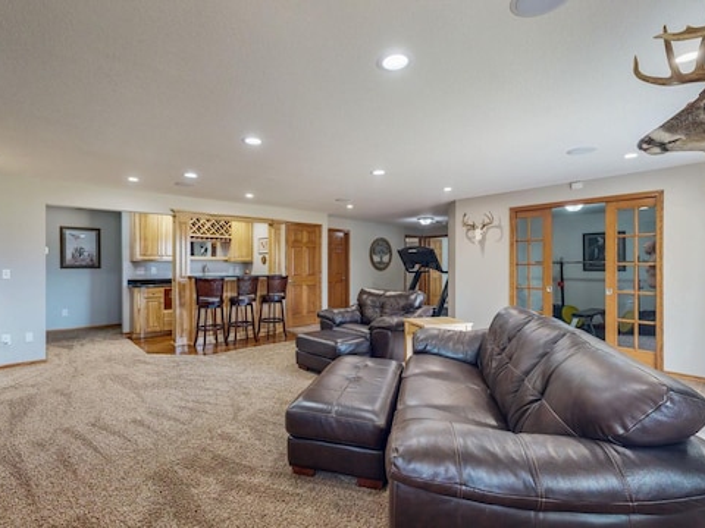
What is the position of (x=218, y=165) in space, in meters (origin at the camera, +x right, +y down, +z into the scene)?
(-1.39, -1.02, 3.73)

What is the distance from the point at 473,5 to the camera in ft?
4.97

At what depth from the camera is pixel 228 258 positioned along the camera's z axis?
7345 millimetres

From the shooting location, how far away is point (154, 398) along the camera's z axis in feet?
10.3

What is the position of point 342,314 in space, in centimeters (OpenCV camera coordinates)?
(-15, 64, 469)

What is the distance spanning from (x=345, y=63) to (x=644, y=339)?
15.7ft

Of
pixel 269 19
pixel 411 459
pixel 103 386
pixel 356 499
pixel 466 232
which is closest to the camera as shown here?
pixel 411 459

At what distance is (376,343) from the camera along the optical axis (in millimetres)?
4040

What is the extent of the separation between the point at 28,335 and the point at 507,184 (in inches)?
243

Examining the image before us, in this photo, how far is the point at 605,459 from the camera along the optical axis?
1.12m

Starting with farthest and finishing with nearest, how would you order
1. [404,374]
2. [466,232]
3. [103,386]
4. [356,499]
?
1. [466,232]
2. [103,386]
3. [404,374]
4. [356,499]

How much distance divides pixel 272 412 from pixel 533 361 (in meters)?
1.93

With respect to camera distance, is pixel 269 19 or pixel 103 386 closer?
pixel 269 19

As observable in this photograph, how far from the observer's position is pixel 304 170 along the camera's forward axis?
13.3 feet

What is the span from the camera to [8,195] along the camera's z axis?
13.1 feet

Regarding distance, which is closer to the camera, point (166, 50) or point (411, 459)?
point (411, 459)

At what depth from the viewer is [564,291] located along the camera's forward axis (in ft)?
21.3

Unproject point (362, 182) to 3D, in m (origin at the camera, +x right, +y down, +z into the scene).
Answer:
(0.09, -1.02, 4.69)

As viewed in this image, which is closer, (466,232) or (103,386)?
(103,386)

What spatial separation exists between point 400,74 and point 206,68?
1023 millimetres

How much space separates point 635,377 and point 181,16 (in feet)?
6.98

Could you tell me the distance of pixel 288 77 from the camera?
2004 mm

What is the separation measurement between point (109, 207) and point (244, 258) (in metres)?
2.97
